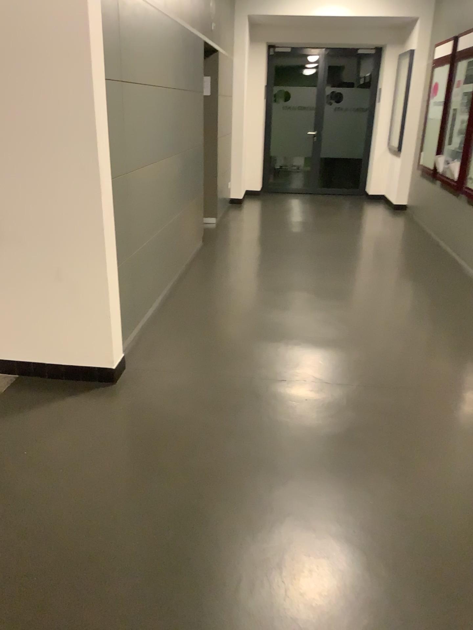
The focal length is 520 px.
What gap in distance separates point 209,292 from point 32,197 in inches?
79.7

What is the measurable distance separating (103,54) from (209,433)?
80.7 inches

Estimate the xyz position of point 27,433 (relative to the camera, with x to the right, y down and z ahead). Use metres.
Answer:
(-1.00, 0.60, 2.51)

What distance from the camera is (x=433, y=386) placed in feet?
9.93

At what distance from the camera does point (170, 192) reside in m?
4.25

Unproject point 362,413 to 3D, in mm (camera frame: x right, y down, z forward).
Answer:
(663, 552, 2744)

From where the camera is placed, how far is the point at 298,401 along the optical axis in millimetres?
2850

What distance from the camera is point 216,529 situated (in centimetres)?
197

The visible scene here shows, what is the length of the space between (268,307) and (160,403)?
1.59m

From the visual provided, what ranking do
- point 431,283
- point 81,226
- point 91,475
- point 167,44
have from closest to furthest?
point 91,475 < point 81,226 < point 167,44 < point 431,283

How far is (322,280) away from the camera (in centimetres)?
482

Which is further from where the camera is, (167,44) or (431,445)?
(167,44)

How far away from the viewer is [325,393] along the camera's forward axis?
9.59 ft

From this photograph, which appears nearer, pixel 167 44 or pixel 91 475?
pixel 91 475

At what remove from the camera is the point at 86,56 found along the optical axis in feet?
7.84

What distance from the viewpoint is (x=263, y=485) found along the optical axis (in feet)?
7.27

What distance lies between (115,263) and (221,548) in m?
1.73

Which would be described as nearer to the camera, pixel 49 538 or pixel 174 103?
pixel 49 538

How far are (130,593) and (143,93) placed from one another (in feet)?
9.35

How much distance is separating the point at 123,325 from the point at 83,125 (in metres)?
1.29

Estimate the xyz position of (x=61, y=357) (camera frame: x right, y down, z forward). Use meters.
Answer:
(-0.99, 0.28, 2.98)

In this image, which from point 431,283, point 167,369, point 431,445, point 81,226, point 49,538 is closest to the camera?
point 49,538

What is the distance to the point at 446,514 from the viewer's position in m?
2.08
